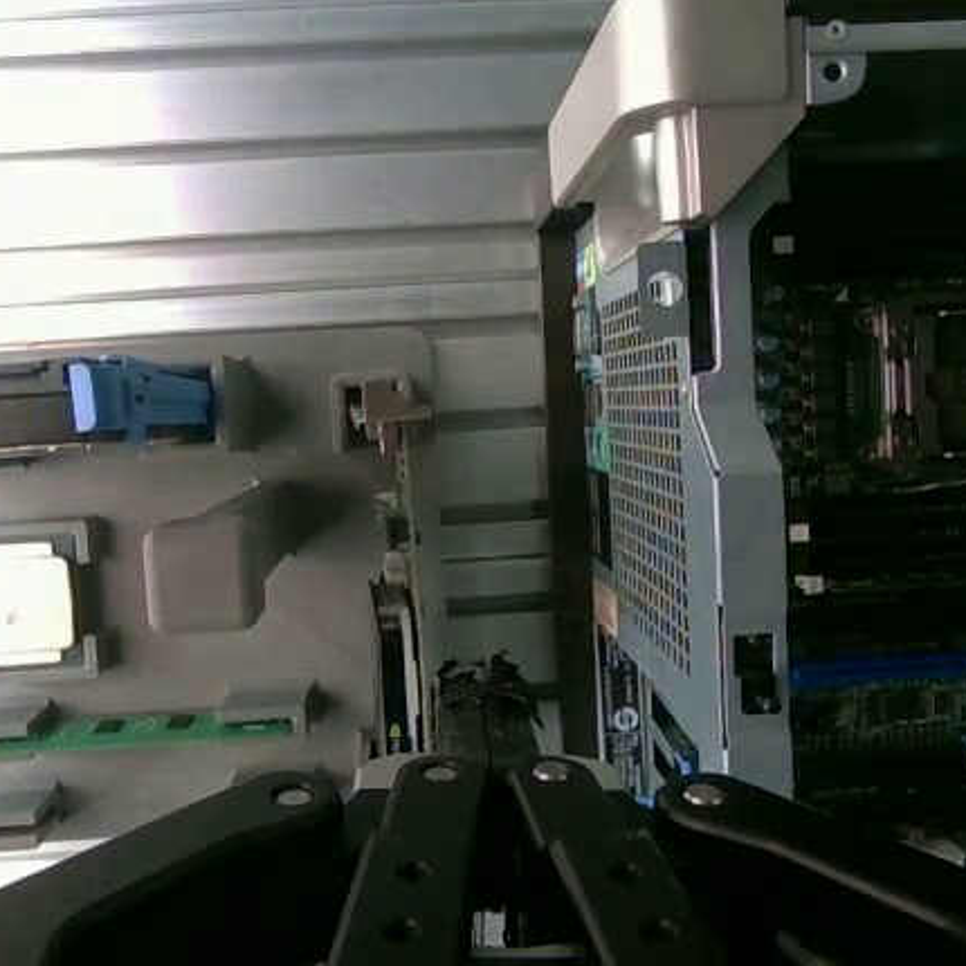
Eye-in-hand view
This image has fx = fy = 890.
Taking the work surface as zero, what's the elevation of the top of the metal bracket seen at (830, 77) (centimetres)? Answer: approx. 15.8 centimeters
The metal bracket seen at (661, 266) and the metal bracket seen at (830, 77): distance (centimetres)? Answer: approx. 5.9 centimeters
